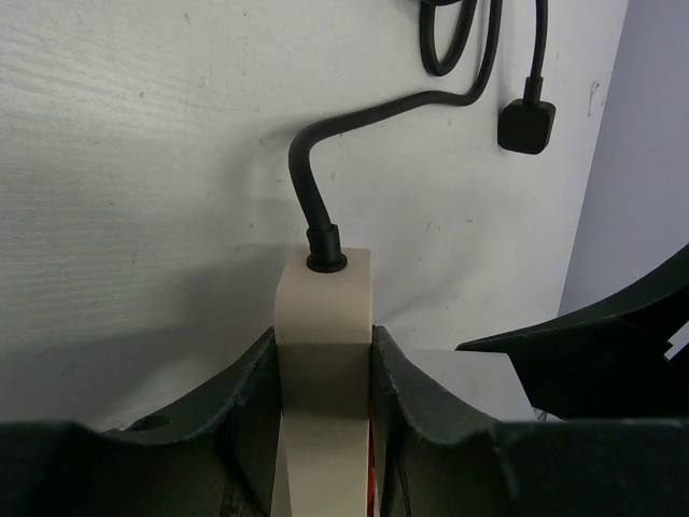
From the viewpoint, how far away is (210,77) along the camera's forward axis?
0.430ft

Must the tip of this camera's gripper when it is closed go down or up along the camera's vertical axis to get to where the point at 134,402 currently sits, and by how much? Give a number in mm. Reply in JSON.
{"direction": "down", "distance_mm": 21}

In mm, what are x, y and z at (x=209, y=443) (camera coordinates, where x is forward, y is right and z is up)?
(65, -22, -28)

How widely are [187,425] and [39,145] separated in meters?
0.080

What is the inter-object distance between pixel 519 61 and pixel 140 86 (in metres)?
0.293

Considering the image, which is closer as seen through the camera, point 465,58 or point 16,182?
point 16,182

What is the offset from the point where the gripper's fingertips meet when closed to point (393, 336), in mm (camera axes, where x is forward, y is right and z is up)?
(107, 34, -21)

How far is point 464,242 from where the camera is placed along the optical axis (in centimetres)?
30.8

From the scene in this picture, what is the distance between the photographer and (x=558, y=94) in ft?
1.341

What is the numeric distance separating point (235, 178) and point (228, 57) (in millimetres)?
39

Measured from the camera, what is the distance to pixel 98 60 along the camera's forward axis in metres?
0.107

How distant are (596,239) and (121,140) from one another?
70.4 centimetres

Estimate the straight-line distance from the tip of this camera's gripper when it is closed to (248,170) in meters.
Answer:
0.064

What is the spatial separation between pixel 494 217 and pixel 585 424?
32.9 centimetres

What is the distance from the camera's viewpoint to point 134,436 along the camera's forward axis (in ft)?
0.200

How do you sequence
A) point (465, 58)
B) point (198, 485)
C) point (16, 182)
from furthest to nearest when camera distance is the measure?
point (465, 58), point (16, 182), point (198, 485)

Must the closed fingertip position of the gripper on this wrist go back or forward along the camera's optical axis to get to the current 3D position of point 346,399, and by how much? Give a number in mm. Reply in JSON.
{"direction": "back", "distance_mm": 20}

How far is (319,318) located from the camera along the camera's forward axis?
0.389 ft

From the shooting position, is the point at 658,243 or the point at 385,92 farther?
the point at 658,243

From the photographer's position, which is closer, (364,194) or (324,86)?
(324,86)

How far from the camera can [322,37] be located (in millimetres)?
163

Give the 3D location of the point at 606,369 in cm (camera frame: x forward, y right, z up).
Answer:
(18.5, 11.4, -4.8)

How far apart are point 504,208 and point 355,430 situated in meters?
0.276

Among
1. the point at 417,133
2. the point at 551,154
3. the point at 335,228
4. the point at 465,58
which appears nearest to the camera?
the point at 335,228

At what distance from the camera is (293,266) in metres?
0.133

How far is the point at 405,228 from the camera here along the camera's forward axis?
0.241 m

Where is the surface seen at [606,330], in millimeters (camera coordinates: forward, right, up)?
(177, 109, -29)
